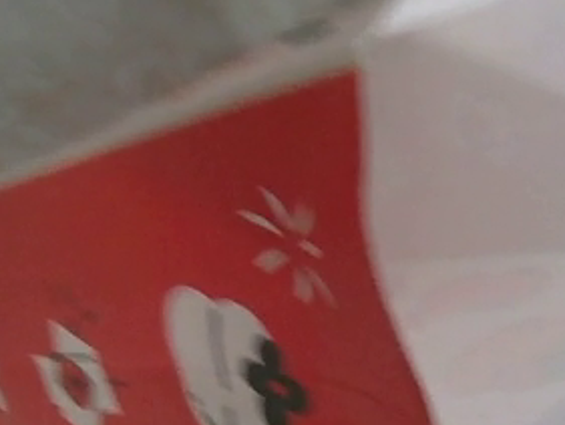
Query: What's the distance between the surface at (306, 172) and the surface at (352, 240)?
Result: 1.2 cm
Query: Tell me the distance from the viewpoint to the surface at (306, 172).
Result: 11.7 cm
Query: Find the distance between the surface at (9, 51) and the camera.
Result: 35.0 cm
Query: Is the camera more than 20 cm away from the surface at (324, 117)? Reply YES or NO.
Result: NO
